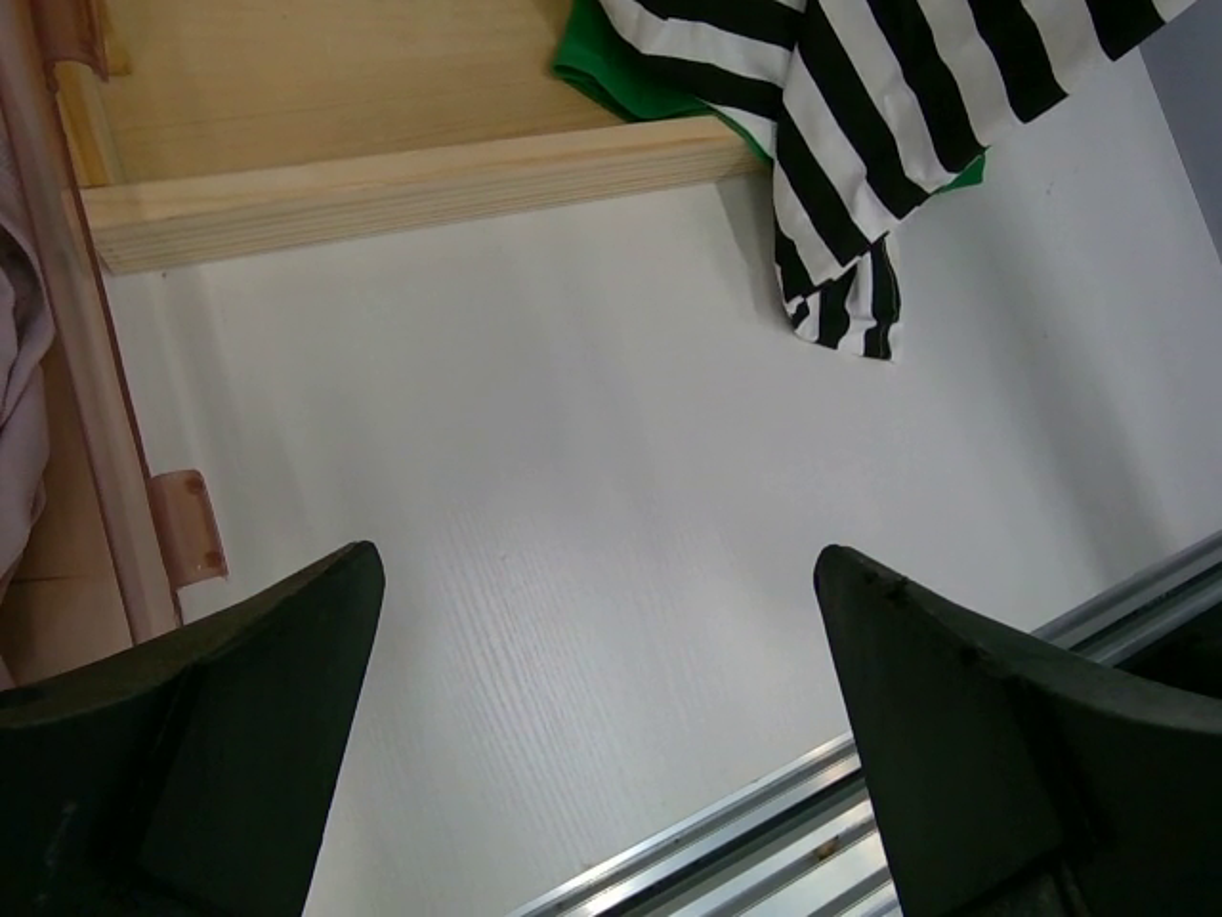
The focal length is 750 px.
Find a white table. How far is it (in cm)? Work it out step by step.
Position in the image: (573, 440)
Opposite edges: (647, 197), (771, 770)
Span in pixels = √((771 − 647)² + (770 − 197)²) = 586 px
Real span ≈ 33.9 cm
Depth = focal length × real span / span in pixels = 750 × 33.9 / 586 = 43.4 cm
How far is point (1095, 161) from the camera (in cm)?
60.0
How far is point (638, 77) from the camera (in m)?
0.423
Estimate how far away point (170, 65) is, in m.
0.360
